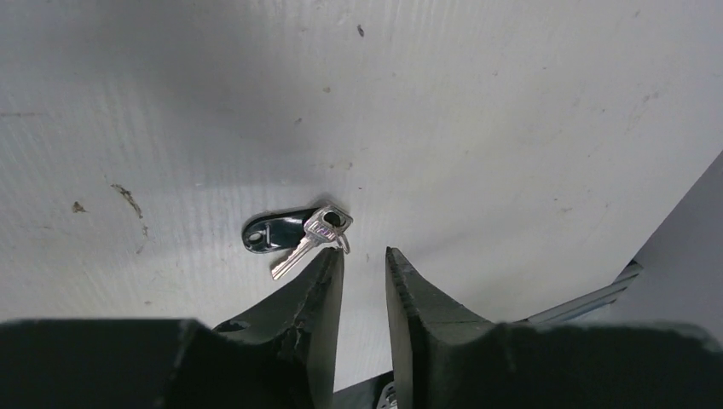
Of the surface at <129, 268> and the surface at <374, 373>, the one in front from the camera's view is the surface at <129, 268>.
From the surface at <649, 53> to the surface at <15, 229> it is 0.328 metres.
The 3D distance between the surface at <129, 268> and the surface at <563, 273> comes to 0.394 metres.
